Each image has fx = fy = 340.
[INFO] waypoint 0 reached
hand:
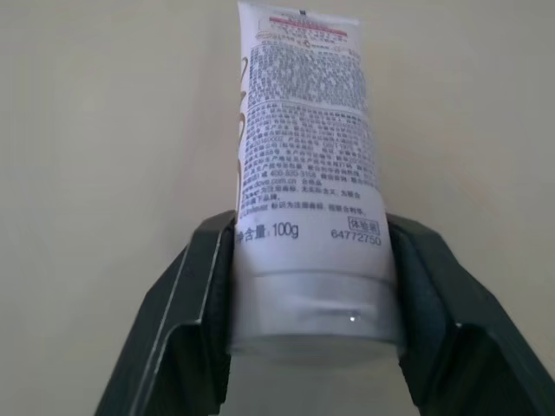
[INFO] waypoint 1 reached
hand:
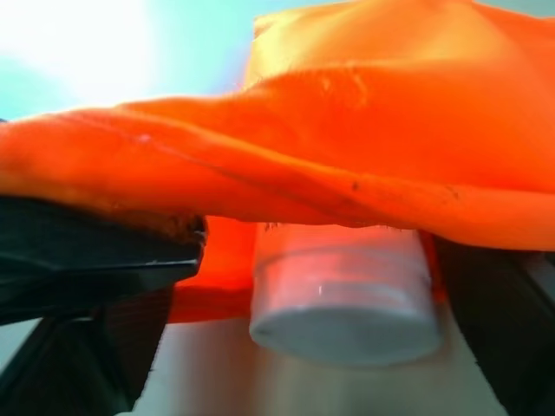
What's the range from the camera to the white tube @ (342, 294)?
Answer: 7cm
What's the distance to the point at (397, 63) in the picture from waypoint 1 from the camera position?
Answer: 6cm
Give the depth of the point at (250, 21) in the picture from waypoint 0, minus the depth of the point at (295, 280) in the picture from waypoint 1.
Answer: 4cm
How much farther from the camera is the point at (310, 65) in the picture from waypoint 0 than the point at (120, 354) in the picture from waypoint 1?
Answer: 4cm
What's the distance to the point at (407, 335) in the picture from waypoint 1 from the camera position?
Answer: 8cm
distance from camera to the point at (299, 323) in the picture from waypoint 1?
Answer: 8cm
